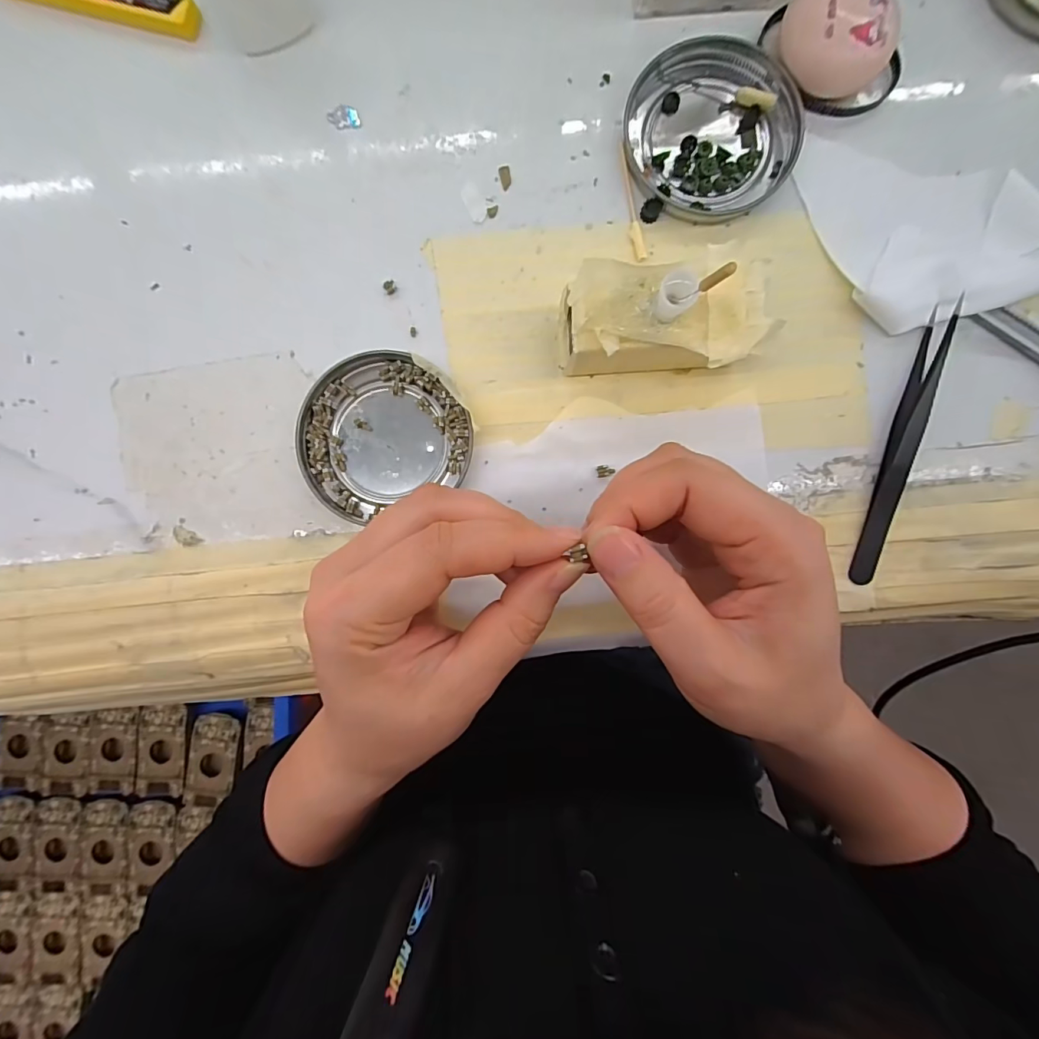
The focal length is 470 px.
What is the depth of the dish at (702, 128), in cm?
21.8
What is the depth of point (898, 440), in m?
0.207
